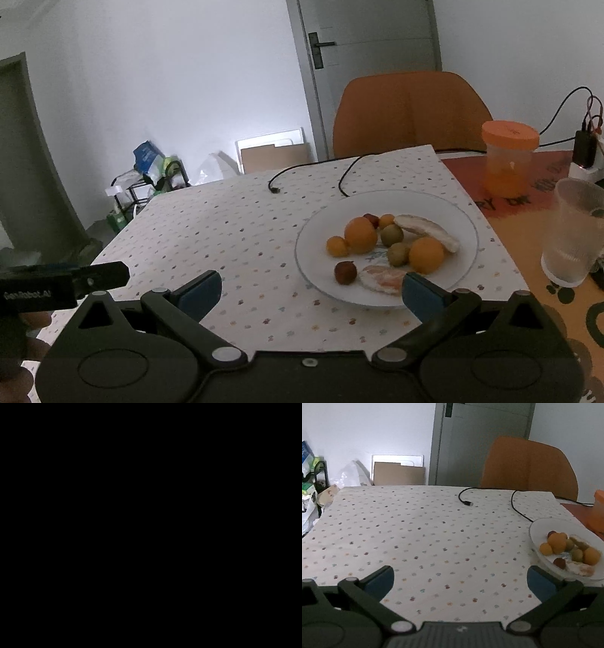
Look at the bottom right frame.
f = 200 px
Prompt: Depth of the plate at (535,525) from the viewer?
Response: 0.403 m

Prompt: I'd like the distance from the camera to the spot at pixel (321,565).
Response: 0.284 m

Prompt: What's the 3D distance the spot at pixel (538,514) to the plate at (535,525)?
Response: 0.129 m

